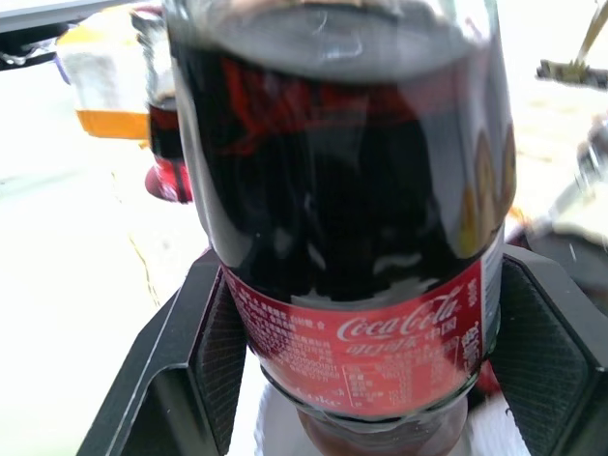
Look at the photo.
Q1. Estimate how far from the lens pixel [435, 364] is. (in millimeters)
A1. 61

Q2. Give me the range from the camera to pixel [229, 281]. (in millimeters)
A2. 64

Q3. How far from the camera would you say pixel [166, 322] is? (in millimeters)
A3. 64

Q4. Distance from pixel [335, 421] to pixel [204, 290]? (in millimeters)
A4. 34

Q5. I want to know how far pixel [398, 407] is from the camera. (in millimeters)
A5. 64

Q6. What's the camera depth reading for pixel [205, 310]? (in millimeters)
A6. 65

Q7. depth of pixel [204, 290]
(in millimeters)
A7. 69

